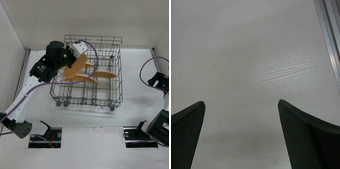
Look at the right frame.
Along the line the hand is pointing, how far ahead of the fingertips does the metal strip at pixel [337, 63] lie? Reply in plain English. Roughly 11.9 cm.
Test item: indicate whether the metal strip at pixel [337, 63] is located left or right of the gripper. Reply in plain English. Right, I think.
